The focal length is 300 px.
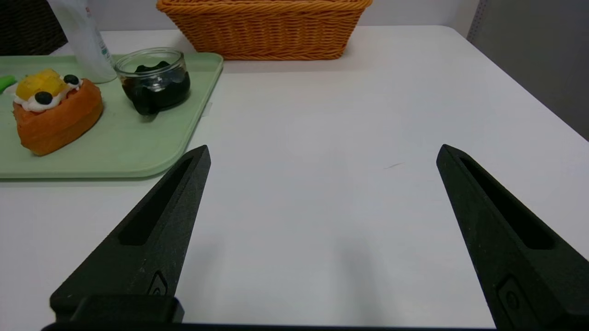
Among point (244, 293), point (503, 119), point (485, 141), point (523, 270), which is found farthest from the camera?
point (503, 119)

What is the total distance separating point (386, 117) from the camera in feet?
1.071

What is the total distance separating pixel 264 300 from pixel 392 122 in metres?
0.223

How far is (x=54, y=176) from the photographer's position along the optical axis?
0.264 meters

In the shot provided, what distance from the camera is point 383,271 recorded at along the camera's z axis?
0.643ft

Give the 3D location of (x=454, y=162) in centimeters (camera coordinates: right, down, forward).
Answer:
(5.5, -0.2, 10.3)

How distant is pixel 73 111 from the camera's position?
0.979 ft

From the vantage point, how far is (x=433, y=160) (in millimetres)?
273

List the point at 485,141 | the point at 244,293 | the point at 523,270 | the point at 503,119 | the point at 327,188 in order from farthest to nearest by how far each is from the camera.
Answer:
the point at 503,119 > the point at 485,141 > the point at 327,188 > the point at 244,293 > the point at 523,270

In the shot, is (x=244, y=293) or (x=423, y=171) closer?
(x=244, y=293)

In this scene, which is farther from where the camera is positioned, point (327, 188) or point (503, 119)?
point (503, 119)

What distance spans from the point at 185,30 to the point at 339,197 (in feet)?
1.104

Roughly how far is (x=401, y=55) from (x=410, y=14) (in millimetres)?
172

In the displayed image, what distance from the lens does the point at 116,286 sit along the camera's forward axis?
62 millimetres

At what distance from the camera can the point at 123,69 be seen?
0.336 meters

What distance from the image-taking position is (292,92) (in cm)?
37.3

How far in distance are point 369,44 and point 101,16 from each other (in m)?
0.511

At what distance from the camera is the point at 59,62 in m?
0.448

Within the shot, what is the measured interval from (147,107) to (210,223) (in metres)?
0.178

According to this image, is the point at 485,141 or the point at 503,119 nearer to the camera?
the point at 485,141

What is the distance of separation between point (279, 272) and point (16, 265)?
18.2cm

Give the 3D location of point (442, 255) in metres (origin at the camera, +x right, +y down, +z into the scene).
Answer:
(0.099, 0.060, 0.203)

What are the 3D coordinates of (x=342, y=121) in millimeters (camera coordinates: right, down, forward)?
(49, -50, 324)
